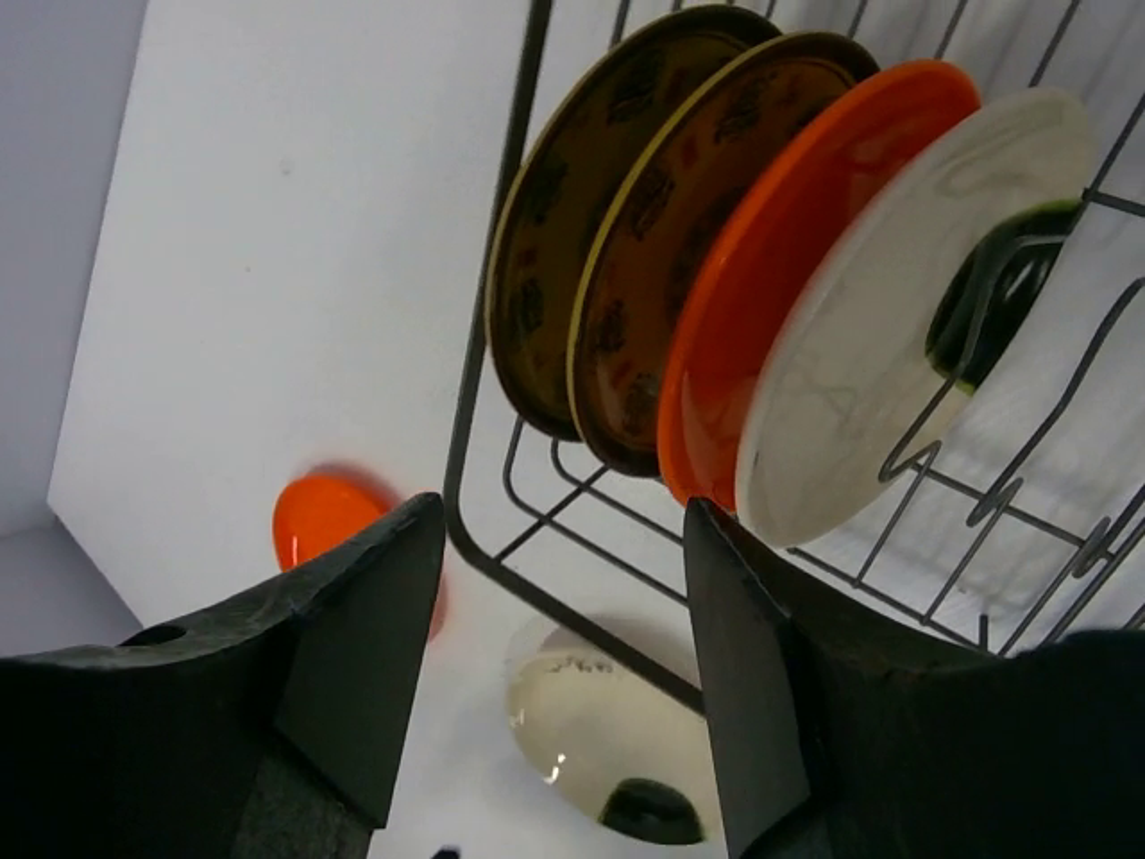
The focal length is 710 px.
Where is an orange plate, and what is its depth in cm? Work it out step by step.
Position in the image: (797, 210)
Opposite edges: (664, 473), (916, 61)
Span in the image = √((916 - 664)² + (473 - 61)²) = 483 px
True span ≈ 12.5 cm
Distance = focal length × true span / span in the image = 710 × 12.5 / 483 = 18.4 cm
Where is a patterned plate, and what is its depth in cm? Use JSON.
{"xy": [627, 97], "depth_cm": 20.0}
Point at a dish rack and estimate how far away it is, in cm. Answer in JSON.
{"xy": [1099, 550], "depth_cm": 26.8}
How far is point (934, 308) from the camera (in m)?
0.229
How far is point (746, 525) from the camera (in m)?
0.196
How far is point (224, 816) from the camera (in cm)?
6.6
